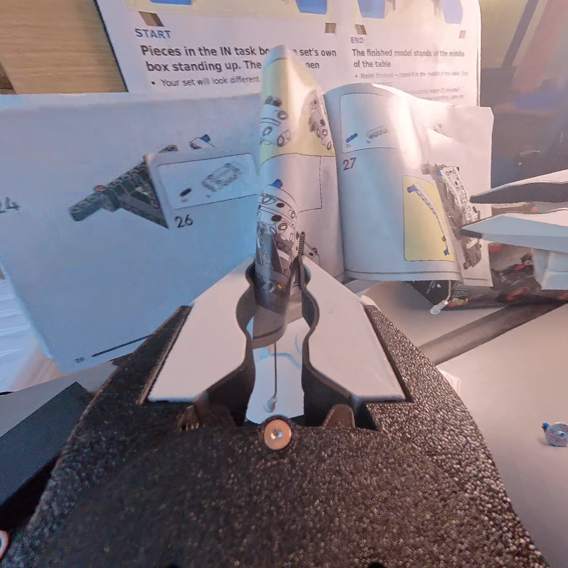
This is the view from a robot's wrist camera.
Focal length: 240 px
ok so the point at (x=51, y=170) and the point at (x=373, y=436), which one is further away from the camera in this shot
point at (x=51, y=170)
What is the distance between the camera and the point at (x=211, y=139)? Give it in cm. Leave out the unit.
13.0
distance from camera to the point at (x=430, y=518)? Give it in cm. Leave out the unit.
4.1
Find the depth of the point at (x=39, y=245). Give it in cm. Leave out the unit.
11.6
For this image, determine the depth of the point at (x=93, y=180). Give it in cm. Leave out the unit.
11.7
